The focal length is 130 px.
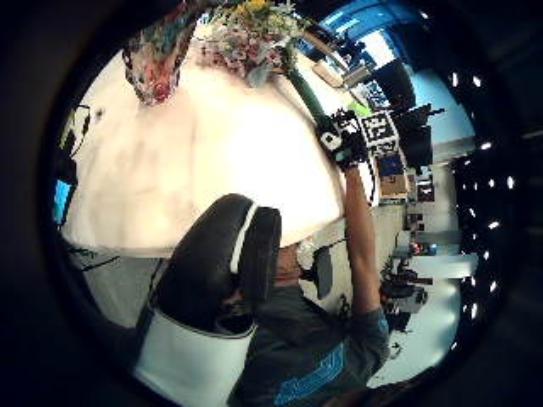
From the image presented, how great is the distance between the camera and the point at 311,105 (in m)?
0.306
